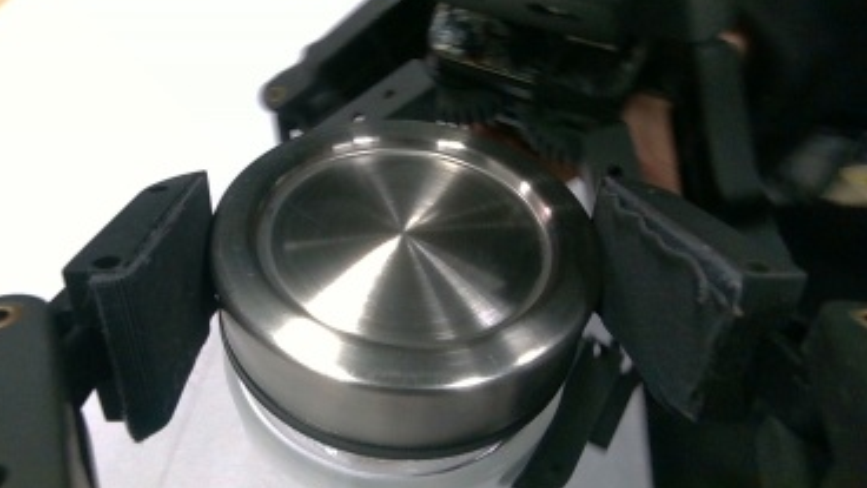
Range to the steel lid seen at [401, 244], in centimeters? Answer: 9.6 centimeters.
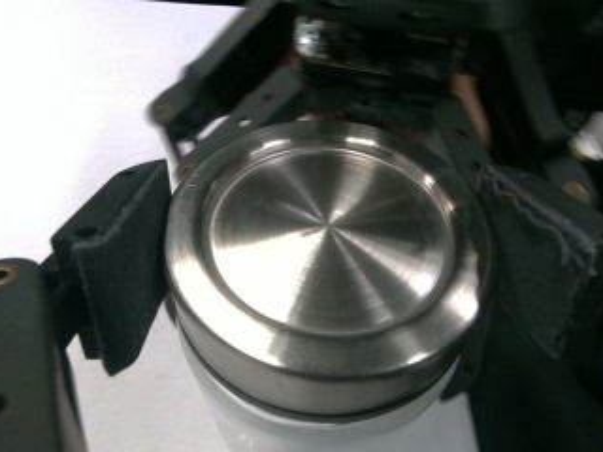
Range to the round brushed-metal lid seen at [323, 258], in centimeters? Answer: 8.2 centimeters.
